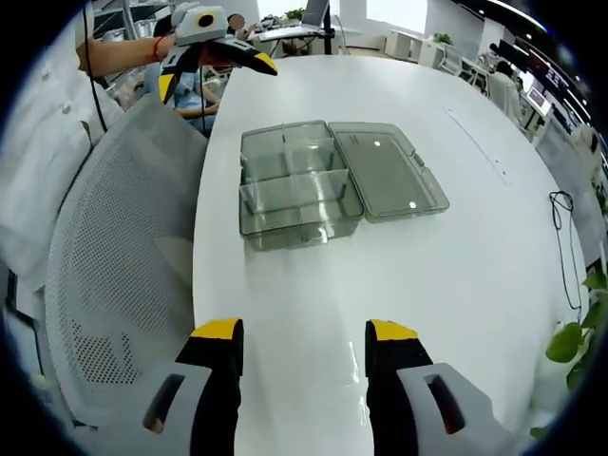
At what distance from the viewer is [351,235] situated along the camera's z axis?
0.702 feet

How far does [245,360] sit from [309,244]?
0.14m

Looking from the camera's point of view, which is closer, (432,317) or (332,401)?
(332,401)

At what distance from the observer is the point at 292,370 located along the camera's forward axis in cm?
15.5

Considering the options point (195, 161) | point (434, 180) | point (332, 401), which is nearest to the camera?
point (332, 401)

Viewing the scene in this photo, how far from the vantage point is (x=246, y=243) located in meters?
0.21

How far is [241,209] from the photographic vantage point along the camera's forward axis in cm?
18.1

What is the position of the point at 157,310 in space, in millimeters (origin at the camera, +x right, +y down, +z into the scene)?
(-152, 80, 154)

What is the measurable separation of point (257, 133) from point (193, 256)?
0.18m

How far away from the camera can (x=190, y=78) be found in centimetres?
74.3

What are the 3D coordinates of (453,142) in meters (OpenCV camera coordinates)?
(0.299, -0.180, 0.293)

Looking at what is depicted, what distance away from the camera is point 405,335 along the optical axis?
78 millimetres

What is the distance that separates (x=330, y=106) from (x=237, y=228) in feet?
0.98

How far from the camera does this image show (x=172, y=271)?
192 mm

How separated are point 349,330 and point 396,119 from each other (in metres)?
0.38

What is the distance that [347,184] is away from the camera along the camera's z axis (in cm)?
20.6

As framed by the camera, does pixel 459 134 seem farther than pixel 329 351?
Yes

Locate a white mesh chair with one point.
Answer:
[114, 266]

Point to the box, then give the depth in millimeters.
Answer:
(299,185), 202 millimeters
